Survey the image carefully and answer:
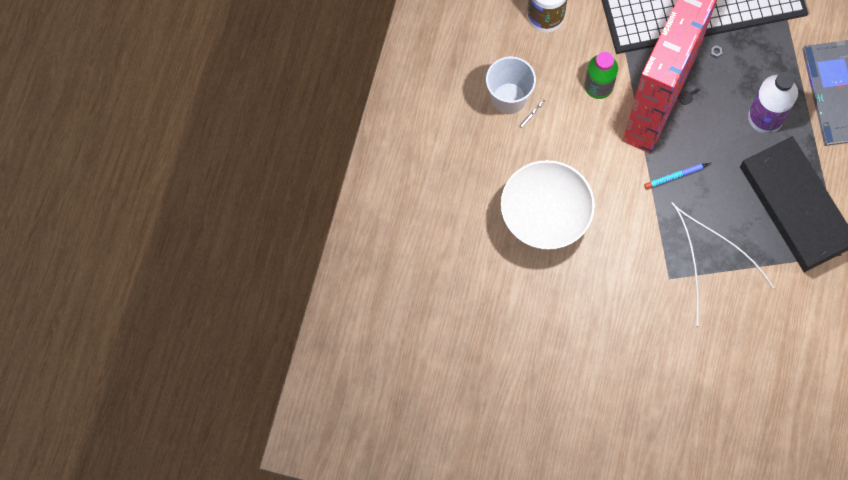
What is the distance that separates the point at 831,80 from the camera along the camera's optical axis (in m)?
2.751

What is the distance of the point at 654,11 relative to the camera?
279.5cm

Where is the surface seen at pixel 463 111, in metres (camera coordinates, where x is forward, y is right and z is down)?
(2.760, 0.071, -0.230)

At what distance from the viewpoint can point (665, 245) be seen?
267.8 centimetres

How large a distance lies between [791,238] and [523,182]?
1.541 ft

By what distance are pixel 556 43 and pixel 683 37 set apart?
37.3cm

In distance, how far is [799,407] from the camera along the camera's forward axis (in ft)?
8.494

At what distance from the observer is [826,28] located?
2.798 metres

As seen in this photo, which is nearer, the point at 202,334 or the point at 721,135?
the point at 721,135

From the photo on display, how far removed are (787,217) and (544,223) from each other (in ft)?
1.371

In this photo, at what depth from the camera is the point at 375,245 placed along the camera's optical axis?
2.687 meters

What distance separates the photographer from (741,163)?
2.701 metres

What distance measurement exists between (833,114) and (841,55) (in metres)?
0.116

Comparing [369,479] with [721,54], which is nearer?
[369,479]

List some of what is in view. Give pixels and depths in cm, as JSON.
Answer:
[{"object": "box", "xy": [667, 71], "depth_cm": 245.2}, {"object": "bowl", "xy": [547, 205], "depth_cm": 270.0}]

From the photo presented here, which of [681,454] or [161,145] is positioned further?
[161,145]

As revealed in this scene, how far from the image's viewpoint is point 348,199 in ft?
8.903

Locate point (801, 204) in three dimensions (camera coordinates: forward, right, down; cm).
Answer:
(266.0, 65.3, -6.1)
